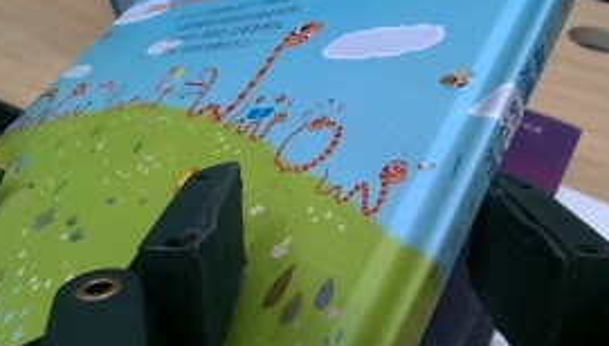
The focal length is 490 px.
The 3D distance between pixel (x=225, y=241) and pixel (x=356, y=223) comes to 2.3 centimetres.
From where the picture was taken, pixel (x=356, y=223) is about 8.6 centimetres away.
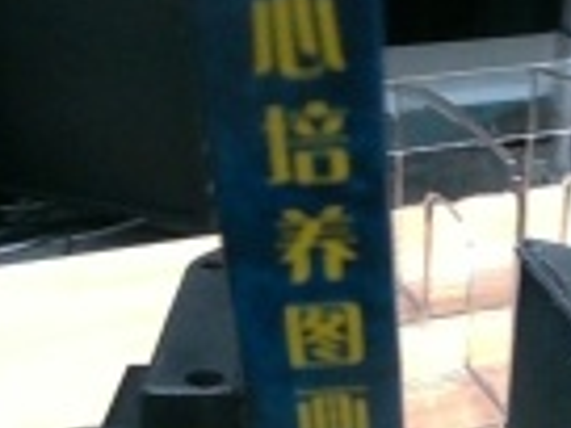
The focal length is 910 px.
The 3D distance between pixel (x=346, y=388) and pixel (x=258, y=346) comes to 0.7 centimetres.
From where the picture was taken, pixel (x=346, y=388) is about 6.7 centimetres away.
